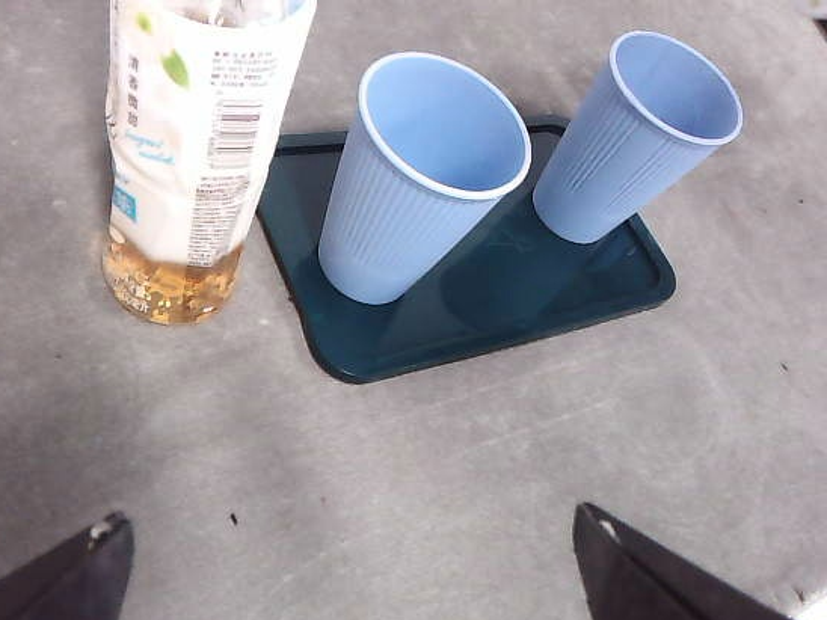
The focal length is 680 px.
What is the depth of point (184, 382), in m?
0.346
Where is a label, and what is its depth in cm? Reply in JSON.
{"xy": [198, 94], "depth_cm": 22.4}
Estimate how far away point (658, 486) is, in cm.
40.7
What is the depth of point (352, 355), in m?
0.374
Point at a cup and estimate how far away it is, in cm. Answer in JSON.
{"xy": [439, 147], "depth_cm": 35.4}
